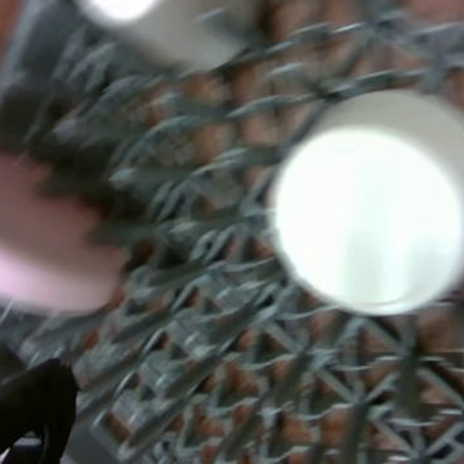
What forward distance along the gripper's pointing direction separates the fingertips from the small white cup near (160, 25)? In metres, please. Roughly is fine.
Close to 0.18 metres.

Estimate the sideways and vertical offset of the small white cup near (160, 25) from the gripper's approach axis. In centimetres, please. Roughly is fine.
You'd move 6 centimetres left and 8 centimetres up.

